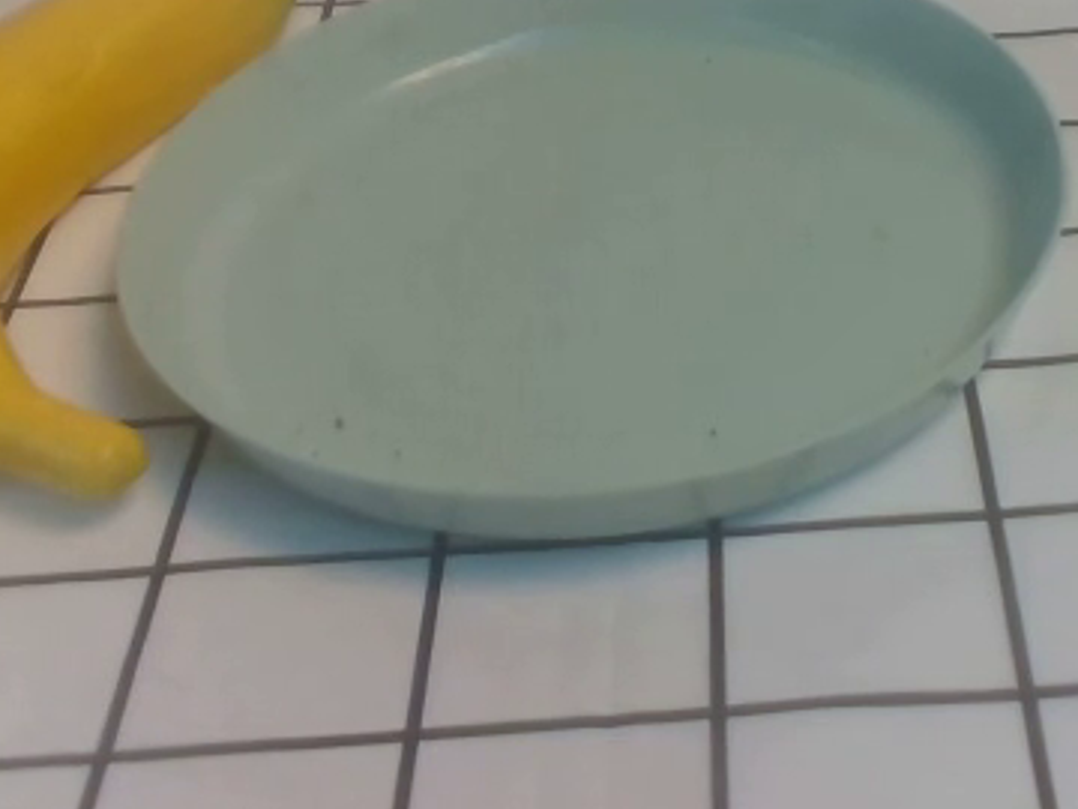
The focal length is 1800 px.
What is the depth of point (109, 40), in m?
0.380
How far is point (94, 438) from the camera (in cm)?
31.2
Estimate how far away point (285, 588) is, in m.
0.302
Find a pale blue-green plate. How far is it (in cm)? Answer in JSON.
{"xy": [594, 229], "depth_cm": 37.4}
